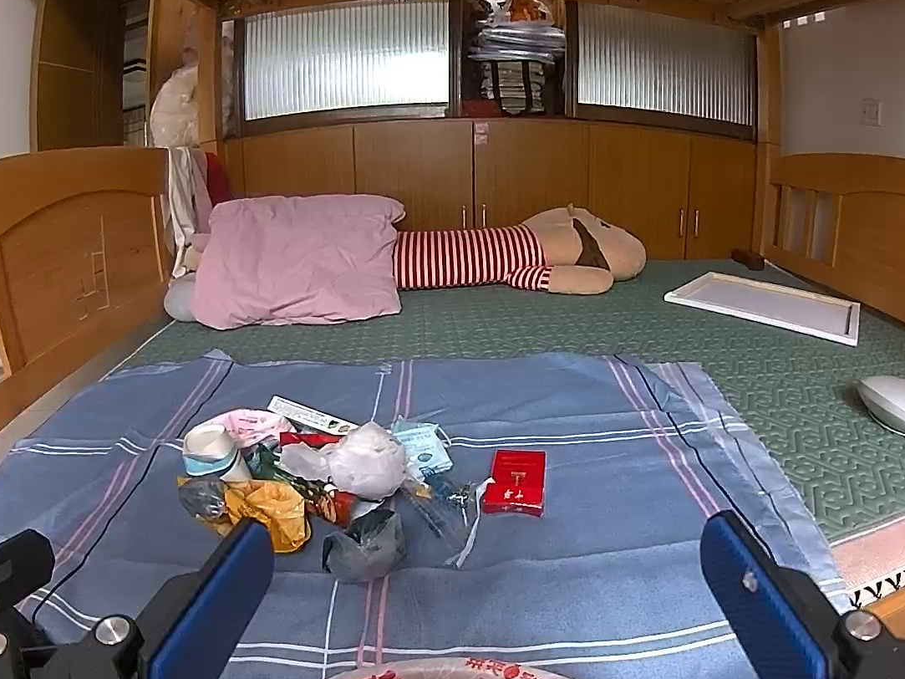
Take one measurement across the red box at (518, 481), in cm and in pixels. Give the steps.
Actual size ≈ 5.3 cm
Edge pixels: (493, 480), (544, 484)
Apparent size = sqrt((544 - 493)^2 + (484 - 480)^2) = 51 px
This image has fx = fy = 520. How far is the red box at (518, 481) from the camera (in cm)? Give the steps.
Distance = focal length * actual size / apparent size = 520 * 5.3 / 51 = 54.0 cm
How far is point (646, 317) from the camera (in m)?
1.110
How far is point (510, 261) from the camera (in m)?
1.329
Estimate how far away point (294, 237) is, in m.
1.174
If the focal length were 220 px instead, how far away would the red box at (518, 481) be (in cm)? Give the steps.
Distance = focal length * actual size / apparent size = 220 * 5.3 / 51 = 22.9 cm
